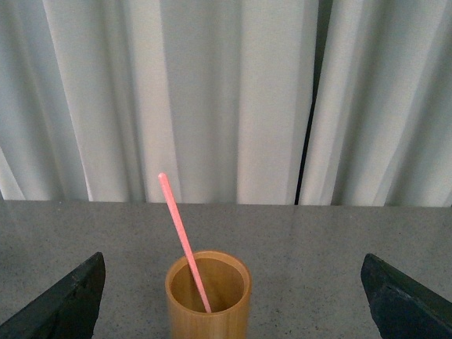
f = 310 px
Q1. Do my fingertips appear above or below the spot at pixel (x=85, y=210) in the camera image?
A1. Below

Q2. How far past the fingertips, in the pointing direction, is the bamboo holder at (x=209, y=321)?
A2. 9.5 centimeters

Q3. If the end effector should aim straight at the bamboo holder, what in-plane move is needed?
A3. Left 0.3 centimeters and down 15.4 centimeters

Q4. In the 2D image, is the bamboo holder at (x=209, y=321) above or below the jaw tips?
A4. Below

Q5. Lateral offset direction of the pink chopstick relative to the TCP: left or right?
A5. Left

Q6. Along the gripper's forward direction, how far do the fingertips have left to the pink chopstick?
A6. 16.9 centimeters

